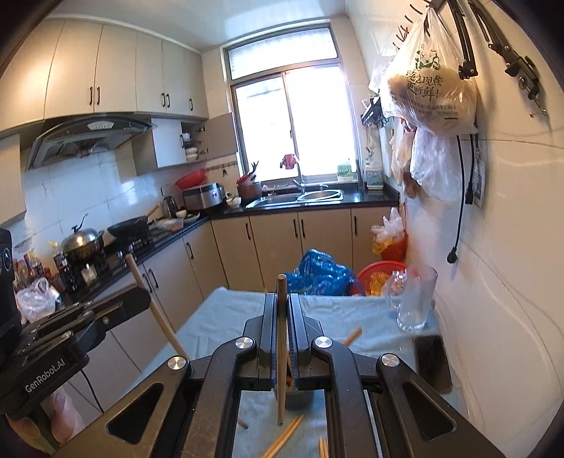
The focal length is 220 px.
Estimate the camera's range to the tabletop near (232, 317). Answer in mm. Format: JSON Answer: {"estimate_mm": 599}
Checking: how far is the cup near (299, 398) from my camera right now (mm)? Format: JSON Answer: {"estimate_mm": 294}
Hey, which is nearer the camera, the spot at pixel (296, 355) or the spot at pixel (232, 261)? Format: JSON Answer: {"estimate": "spot at pixel (296, 355)"}
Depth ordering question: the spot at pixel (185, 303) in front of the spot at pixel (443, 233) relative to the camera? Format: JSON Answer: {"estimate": false}
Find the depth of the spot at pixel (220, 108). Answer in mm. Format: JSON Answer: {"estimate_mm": 1812}
